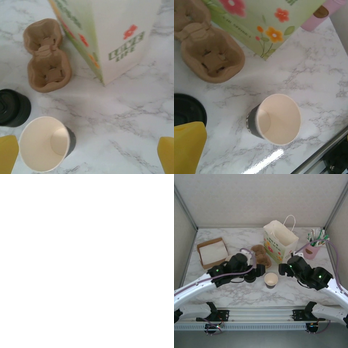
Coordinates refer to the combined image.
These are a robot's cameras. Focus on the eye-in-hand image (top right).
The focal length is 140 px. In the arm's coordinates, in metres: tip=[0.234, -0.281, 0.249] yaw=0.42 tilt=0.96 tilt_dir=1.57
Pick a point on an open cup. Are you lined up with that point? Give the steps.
Open cup: at (278, 117)
Going straight down, the gripper lands at: (220, 132)
Offset right in the picture ≈ 0.113 m
Offset up in the picture ≈ 0.035 m
Picture right, in the arm's axes = (cos(yaw), sin(yaw)) = (cos(0.42), sin(0.42)) = (0.913, 0.408)
Picture up, in the arm's axes = (-sin(yaw), cos(yaw)) = (-0.408, 0.913)
Move = offset right × picture right + offset up × picture up = 0.113 × (0.913, 0.408) + 0.035 × (-0.408, 0.913) = (0.089, 0.078) m
Target = tip + move = (0.234, -0.281) + (0.089, 0.078) = (0.323, -0.203) m
Distance to move = √(0.089² + 0.078²) = 0.118 m
Lined up (within 0.02 m)? 0.118 ≥ 0.02, so no
